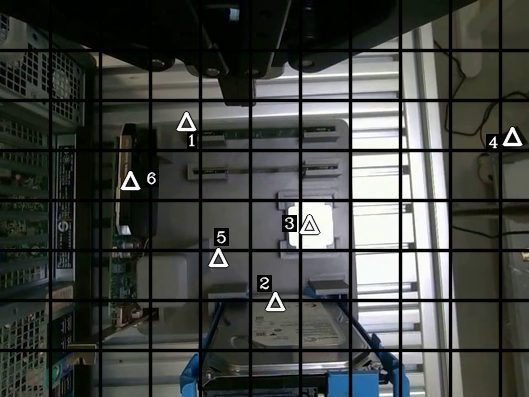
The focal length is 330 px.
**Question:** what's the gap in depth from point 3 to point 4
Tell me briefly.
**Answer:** 86.5 cm behind.

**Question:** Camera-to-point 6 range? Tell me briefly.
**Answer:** It's roughly 25.2 cm from the lens.

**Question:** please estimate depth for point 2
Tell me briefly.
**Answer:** It's roughly 28.9 cm from the lens.

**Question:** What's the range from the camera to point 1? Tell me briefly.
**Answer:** 33.7 cm, roughly.

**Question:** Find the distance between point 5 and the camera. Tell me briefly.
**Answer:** Somewhere near 32.0 cm.

